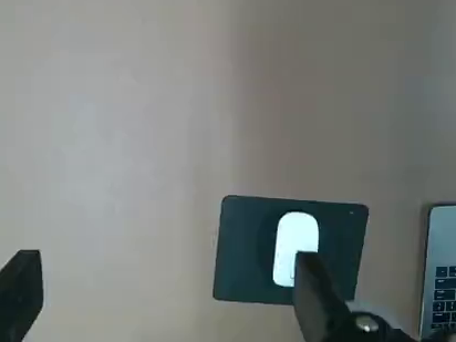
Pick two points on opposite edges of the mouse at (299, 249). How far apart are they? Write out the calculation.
Actual size ≈ 5.7 cm
Endpoints: (276, 247), (316, 252)
Apparent size = sqrt((316 - 276)^2 + (252 - 247)^2) = 40 px
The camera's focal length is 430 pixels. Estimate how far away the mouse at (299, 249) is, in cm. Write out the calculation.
Distance = focal length * actual size / apparent size = 430 * 5.7 / 40 = 61.3 cm
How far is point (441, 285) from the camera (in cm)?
61.8
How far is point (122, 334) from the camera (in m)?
0.634
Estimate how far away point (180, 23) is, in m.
0.551
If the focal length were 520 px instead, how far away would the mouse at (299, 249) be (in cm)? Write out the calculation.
Distance = focal length * actual size / apparent size = 520 * 5.7 / 40 = 74.1 cm
